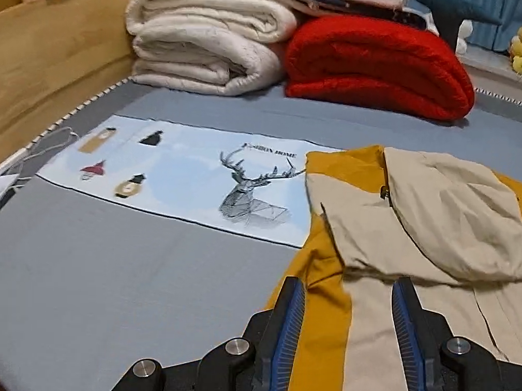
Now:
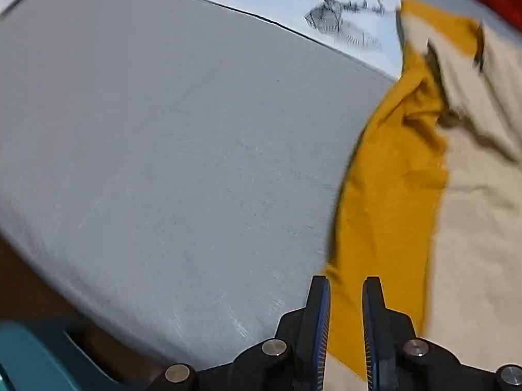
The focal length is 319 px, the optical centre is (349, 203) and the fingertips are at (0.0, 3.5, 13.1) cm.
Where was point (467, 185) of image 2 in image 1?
[370, 335]
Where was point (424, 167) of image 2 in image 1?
[325, 332]
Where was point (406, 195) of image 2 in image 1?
[311, 362]
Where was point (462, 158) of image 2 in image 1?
[367, 308]
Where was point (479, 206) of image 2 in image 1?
[387, 350]
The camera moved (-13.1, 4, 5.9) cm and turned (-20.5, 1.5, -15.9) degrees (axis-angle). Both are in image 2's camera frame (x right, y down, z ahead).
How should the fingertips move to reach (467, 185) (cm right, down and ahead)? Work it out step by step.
Same point in image 1: (370, 335)
Lens distortion: small
Corrected for the turn = (370, 335) rotated by (20.5, -1.5, 15.9) degrees = (341, 215)
Parallax in x = 341 − 467 = -126 px
Pixels from centre = 341 − 349 = -8 px
Depth = (focal length × move right − pixels from centre × move ahead) ÷ parallax = (319 × (-13.1) − (-8) × 5.9) ÷ (-126) = (-4178.9 − (-47.2)) ÷ (-126) = -4131.7 ÷ (-126) = 32.8 cm
Right of the camera ≈ 12.9 cm
Down from the camera ≈ -2.0 cm
From the fingertips = (right, down, depth) − fingertips = (12.9, -2.0, 32.8) − (0.0, 3.5, 13.1) = (12.9, -5.5, 19.7) cm
Between the fingers? no
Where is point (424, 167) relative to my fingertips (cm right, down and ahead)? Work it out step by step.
Same point in image 1: (325, 332)
Lens distortion: small
Corrected for the turn = (325, 332) rotated by (20.5, -1.5, 15.9) degrees = (302, 201)
Parallax in x = 302 − 424 = -122 px
Pixels from centre = 302 − 349 = -47 px
Depth = (focal length × move right − pixels from centre × move ahead) ÷ parallax = (319 × (-13.1) − (-47) × 5.9) ÷ (-122) = (-4178.9 − (-277.3)) ÷ (-122) = -3901.6 ÷ (-122) = 32.0 cm
Right of the camera ≈ 7.7 cm
Down from the camera ≈ -3.7 cm
From the fingertips = (right, down, depth) − fingertips = (7.7, -3.7, 32.0) − (0.0, 3.5, 13.1) = (7.7, -7.2, 18.9) cm
Between the fingers? no
